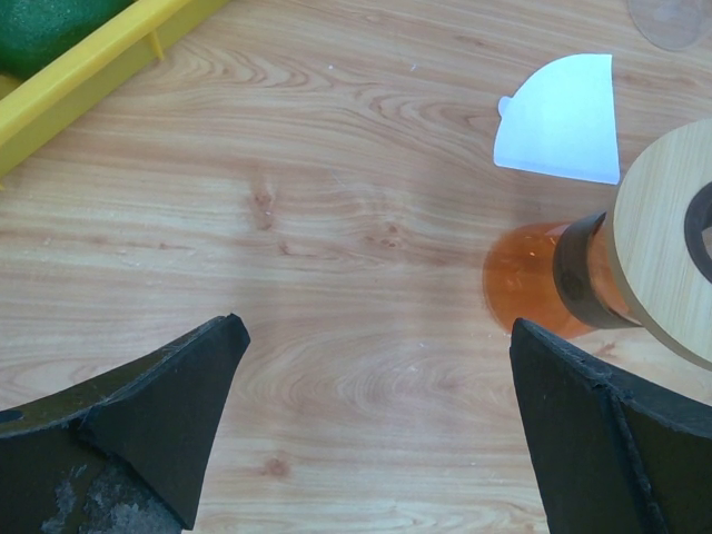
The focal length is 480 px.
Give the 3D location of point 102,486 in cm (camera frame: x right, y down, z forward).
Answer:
(-4.1, 3.5, 7.8)

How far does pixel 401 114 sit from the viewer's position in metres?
0.359

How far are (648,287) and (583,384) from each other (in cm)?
12.7

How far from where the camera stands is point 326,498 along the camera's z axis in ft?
1.010

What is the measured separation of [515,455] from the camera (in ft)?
1.113

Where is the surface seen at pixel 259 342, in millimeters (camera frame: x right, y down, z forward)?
(-62, 49, 314)

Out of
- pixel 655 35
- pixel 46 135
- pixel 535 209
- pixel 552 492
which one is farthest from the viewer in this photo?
pixel 655 35

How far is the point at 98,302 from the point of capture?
29.7cm

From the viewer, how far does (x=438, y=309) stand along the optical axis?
0.343 meters

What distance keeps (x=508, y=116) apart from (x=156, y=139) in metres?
0.262

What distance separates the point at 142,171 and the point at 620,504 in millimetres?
313

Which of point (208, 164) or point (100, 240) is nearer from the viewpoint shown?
point (100, 240)

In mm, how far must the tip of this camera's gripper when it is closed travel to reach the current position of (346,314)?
180

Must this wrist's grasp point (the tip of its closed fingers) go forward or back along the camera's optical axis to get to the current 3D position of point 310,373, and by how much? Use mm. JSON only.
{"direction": "forward", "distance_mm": 168}

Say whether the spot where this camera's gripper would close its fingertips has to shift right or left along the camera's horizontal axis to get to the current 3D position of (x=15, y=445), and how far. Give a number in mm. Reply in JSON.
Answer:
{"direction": "left", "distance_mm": 46}

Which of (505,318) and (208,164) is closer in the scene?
(208,164)

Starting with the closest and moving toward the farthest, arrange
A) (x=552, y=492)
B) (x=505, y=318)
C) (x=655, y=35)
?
1. (x=552, y=492)
2. (x=505, y=318)
3. (x=655, y=35)

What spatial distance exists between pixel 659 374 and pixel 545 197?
0.558 feet

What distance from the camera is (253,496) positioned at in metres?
0.299

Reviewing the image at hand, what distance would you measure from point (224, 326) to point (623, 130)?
0.398m

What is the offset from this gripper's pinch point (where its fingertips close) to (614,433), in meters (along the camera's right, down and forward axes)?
(0.041, 0.011, -0.066)

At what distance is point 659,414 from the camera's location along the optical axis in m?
0.076

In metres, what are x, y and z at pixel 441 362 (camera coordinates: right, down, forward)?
(0.060, 0.067, 0.337)

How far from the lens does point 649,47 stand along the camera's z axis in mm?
422

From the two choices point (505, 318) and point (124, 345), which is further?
point (505, 318)

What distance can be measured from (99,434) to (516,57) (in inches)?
16.08

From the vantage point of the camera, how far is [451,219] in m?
0.355
